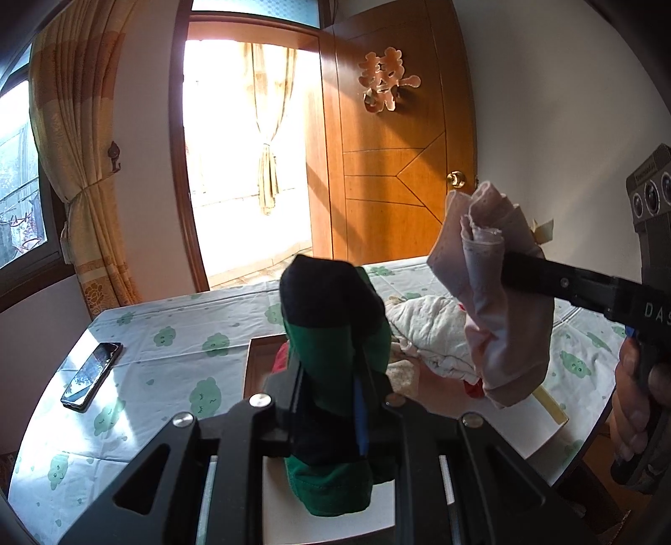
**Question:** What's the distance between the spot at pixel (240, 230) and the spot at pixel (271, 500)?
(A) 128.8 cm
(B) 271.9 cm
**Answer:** B

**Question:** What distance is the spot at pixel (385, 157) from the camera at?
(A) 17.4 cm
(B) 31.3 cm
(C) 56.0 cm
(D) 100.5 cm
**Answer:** D

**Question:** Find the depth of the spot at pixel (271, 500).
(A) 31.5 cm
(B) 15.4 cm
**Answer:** B

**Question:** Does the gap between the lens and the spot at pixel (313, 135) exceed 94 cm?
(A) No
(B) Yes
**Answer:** B

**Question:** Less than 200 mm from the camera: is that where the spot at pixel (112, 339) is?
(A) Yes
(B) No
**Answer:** B

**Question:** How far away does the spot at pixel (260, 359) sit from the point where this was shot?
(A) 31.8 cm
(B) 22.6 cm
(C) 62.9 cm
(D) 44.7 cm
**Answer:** A

